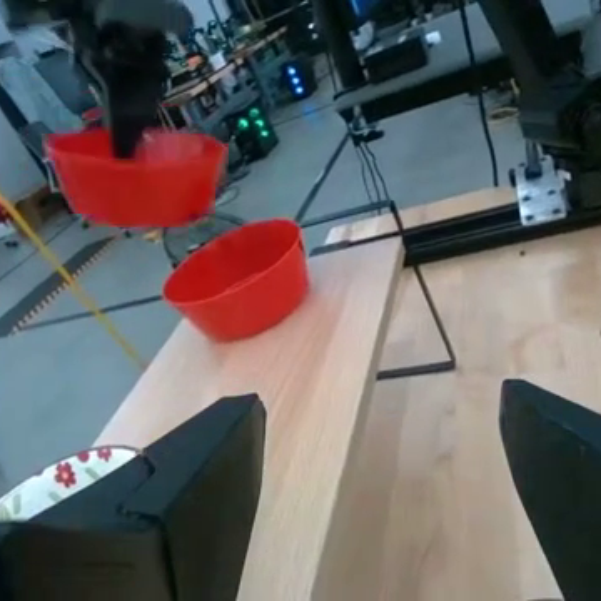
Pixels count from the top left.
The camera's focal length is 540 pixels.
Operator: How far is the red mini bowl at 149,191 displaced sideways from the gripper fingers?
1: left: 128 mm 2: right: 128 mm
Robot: 1
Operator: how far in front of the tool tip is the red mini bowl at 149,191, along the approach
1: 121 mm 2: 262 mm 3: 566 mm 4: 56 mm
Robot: 2
